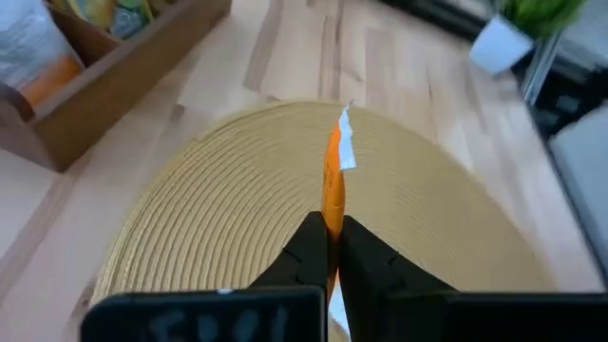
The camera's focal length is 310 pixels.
What's the camera's distance to the point at (279, 181)? Give it in meters. Just the number.
=> 0.244
What's the camera depth reading for the point at (574, 191)? Give it in meters. Just the number.
=> 0.386
What's the distance between the point at (137, 118) and the point at (564, 273)? Give it in meters. Just the number.
=> 0.417
How far does the camera sit from the point at (564, 273)? Give it in meters. Just the number.
=> 0.303
What's the distance from my viewpoint to the point at (560, 126)? Give it in meters. Just the number.
=> 0.613
